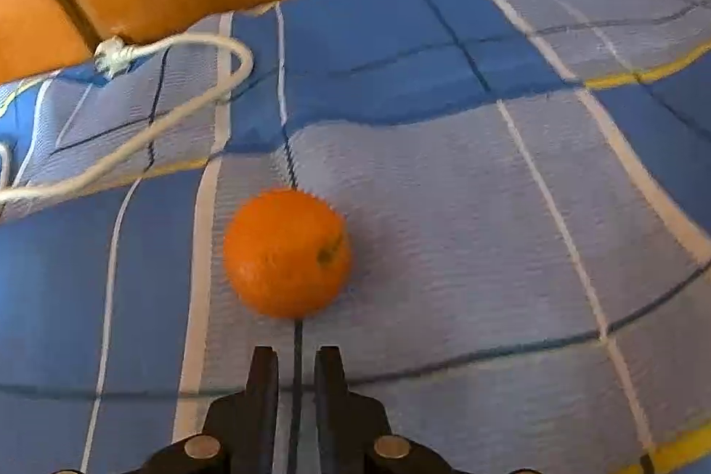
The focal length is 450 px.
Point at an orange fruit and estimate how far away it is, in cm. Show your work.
Location: (286, 242)
Opposite edges: (287, 189), (287, 318)
Span in the image = 318 - 189 = 129 px
Actual span ≈ 3.8 cm
Distance from the camera = focal length · actual span / span in the image = 450 · 3.8 / 129 = 13.3 cm
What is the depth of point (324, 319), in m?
0.14
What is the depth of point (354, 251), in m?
0.15
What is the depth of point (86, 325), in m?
0.17
